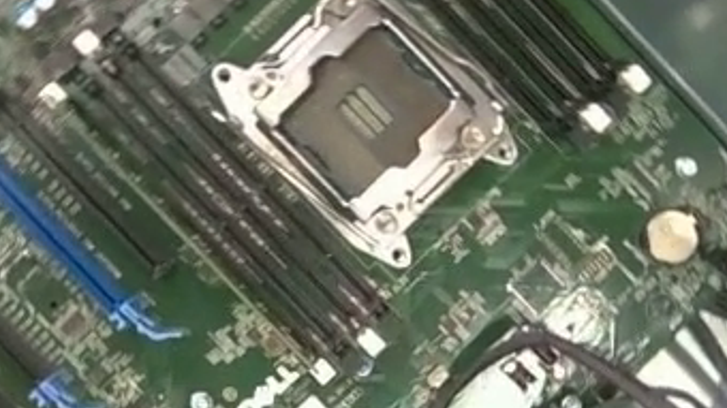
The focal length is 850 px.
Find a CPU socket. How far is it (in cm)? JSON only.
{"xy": [368, 112], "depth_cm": 31.8}
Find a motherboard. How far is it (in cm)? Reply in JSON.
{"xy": [249, 124], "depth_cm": 31.7}
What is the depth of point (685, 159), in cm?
32.1
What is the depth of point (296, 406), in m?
0.321
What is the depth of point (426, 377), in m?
0.320
